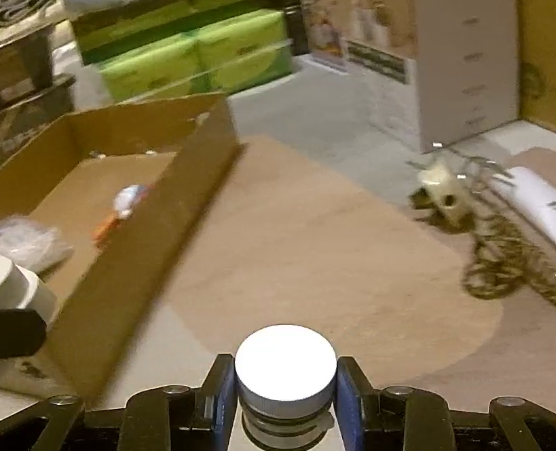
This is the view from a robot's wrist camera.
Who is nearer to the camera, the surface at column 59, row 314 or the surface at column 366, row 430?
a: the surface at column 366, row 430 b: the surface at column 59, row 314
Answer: a
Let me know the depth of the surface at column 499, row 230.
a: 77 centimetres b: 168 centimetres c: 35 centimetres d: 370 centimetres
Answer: c
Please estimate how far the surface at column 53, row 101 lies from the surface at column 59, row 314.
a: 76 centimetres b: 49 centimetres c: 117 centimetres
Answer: b
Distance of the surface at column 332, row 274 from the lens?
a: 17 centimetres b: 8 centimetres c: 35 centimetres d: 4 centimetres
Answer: c
